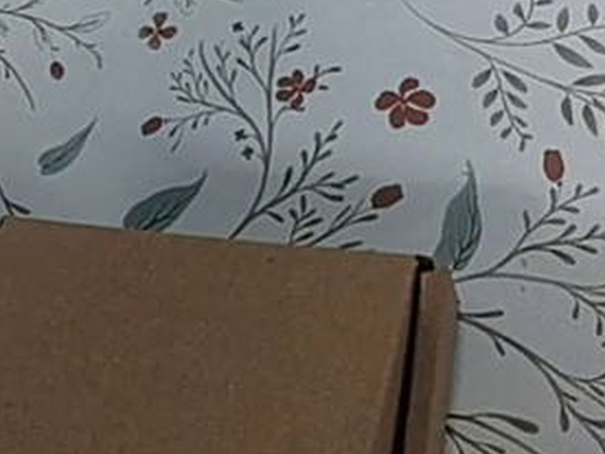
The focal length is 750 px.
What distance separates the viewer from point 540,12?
218 millimetres

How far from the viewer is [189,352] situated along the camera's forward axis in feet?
0.459

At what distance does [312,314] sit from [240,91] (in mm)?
115

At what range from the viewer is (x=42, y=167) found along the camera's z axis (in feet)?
0.832

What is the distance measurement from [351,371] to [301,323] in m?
0.015

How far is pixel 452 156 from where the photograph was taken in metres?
0.215

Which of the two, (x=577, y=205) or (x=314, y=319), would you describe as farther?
(x=577, y=205)

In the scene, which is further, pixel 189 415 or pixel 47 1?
pixel 47 1

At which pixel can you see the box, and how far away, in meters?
(106,448), 0.127 meters

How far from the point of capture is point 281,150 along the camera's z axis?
230mm

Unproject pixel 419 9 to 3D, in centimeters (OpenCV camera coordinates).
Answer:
(3.8, -6.8, 22.9)

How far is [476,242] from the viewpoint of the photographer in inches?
8.18

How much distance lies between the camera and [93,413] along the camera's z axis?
0.434ft

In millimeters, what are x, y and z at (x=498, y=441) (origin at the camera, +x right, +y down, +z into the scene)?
(53, 59, 194)

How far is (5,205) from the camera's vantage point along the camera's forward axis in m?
0.254

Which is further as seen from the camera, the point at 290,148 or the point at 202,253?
the point at 290,148

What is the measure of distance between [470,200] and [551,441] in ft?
0.235

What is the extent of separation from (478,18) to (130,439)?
0.164 m
